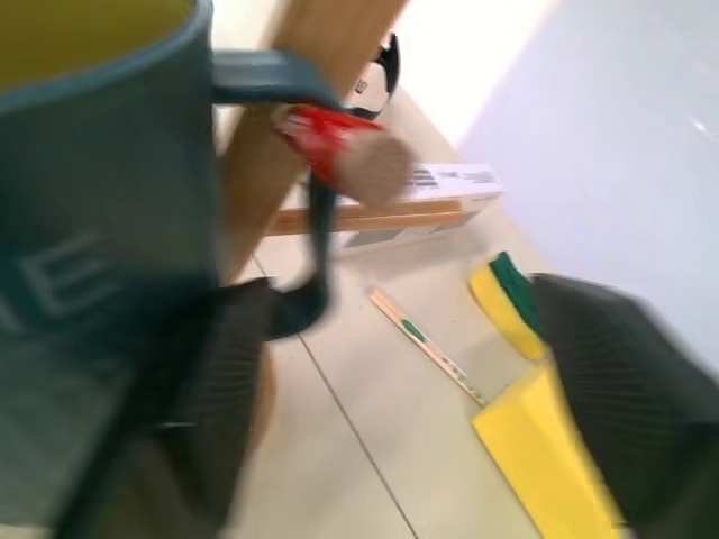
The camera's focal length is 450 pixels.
Prompt: How far away from the viewer does point (72,279) sit, in inches? Number only.
Response: 2.4

Prompt: In the actual world, point (308,69) is how far from the thin stick located at (427,345), in inches? Number only.
Response: 11.2

Prompt: What distance is there between point (376,371) and point (383,521), in inches? Number only.
Response: 3.7

Prompt: Tell me whether point (339,380) is closer to the camera than the thin stick located at (427,345). Reply YES or NO.
Response: YES.

Prompt: Please estimate how far point (339,380) lies from point (501,407). Answer in inches. Number only.
Response: 4.3

Prompt: Estimate how far from the lens point (383,521) is. Answer in inches. Number only.
Response: 9.2

